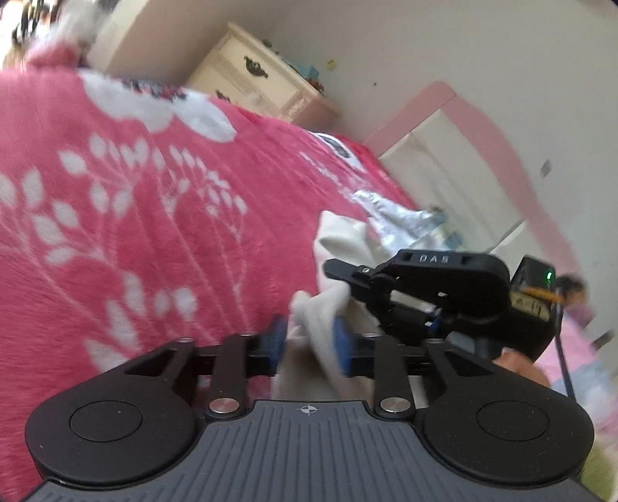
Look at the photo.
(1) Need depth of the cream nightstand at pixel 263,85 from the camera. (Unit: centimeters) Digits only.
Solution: 93.0
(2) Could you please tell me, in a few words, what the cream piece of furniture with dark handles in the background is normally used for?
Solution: Storing things in drawers
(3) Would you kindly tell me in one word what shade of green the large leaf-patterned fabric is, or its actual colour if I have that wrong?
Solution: Pink
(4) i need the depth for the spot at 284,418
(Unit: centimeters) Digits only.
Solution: 5.6
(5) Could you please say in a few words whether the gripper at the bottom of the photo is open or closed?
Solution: Partly open, with cloth between its fingers
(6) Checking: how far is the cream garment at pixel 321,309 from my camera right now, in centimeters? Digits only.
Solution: 16.9
